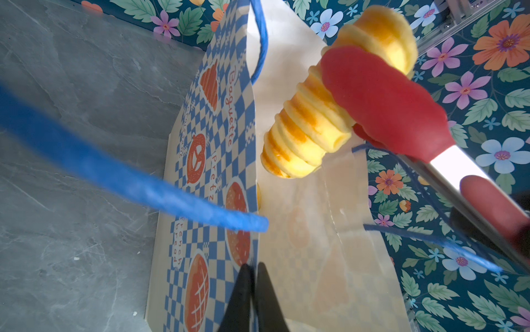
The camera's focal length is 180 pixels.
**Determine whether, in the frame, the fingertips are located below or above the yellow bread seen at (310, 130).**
Below

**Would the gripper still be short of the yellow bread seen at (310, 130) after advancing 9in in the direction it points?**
No

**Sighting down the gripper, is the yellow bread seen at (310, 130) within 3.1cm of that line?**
No

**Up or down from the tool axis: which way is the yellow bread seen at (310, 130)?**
Up

